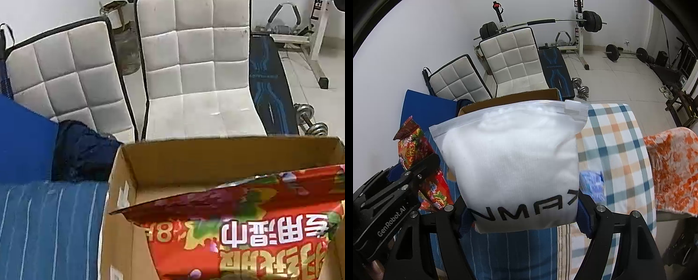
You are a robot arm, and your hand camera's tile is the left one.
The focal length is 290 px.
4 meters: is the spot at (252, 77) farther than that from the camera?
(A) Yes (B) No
B
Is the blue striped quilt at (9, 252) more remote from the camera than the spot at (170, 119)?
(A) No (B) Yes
A
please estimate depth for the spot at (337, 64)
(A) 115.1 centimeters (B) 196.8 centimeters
B
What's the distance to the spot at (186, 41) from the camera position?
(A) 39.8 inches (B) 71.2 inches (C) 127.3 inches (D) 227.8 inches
A
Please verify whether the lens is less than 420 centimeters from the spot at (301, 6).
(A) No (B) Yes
B
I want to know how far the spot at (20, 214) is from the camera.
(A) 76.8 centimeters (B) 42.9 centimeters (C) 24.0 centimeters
B
